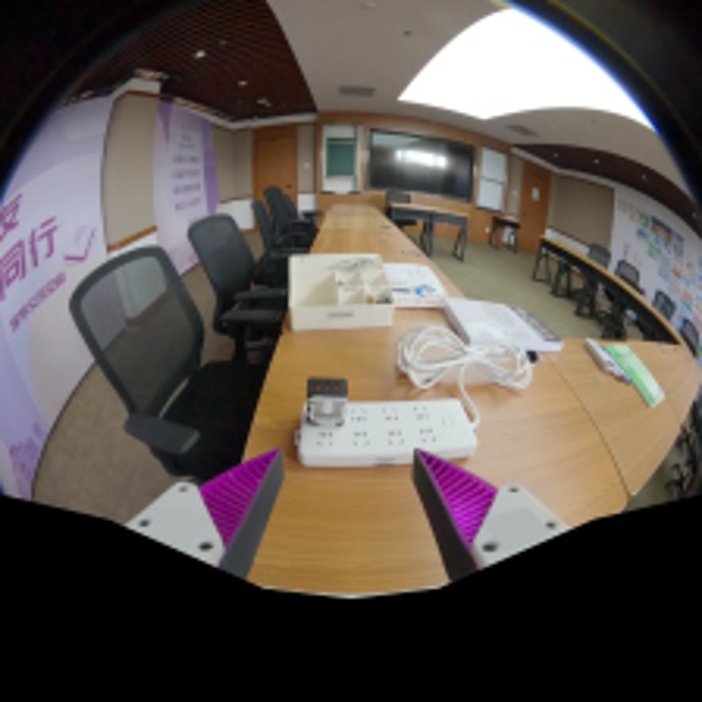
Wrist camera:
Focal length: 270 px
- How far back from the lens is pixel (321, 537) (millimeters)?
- approximately 230 mm
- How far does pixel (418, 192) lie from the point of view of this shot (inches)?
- approximately 189.6 in
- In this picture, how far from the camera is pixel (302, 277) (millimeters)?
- approximately 602 mm
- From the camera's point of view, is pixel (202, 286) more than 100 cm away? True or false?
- true
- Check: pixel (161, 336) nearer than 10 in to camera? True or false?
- false
